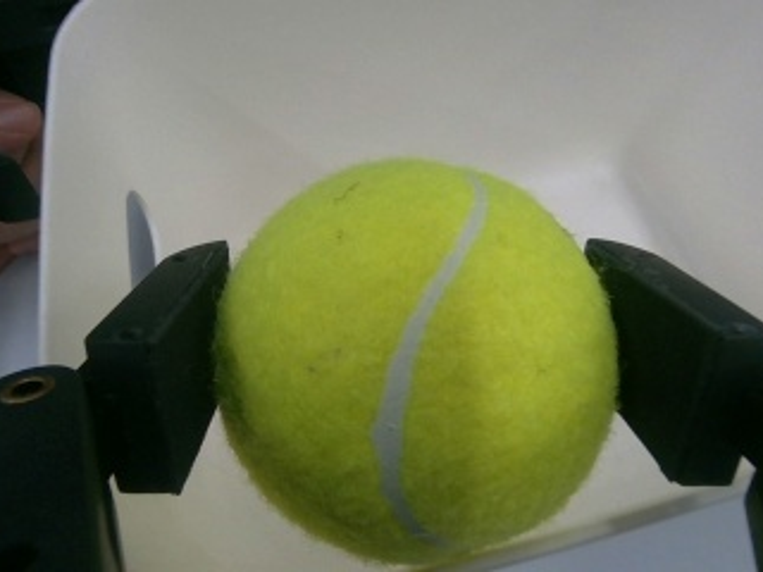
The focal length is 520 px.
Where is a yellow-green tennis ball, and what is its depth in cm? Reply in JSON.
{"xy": [416, 342], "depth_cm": 6.8}
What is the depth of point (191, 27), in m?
0.18
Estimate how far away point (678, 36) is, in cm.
22.8
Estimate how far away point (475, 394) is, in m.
0.07
